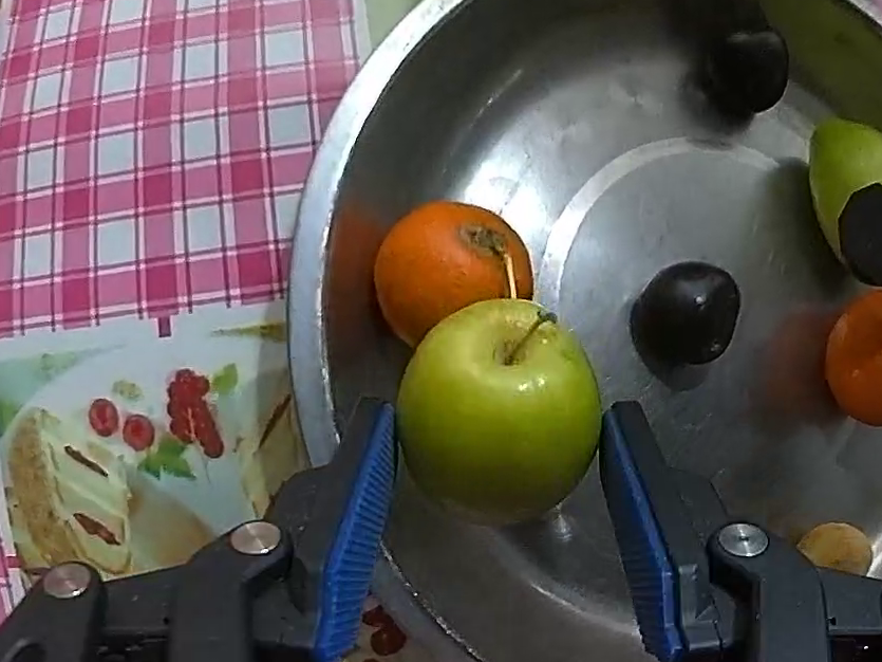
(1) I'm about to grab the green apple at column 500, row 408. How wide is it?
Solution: 1.4 inches
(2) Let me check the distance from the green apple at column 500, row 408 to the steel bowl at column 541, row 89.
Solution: 4.3 inches
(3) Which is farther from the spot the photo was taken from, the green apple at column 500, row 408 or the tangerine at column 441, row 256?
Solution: the tangerine
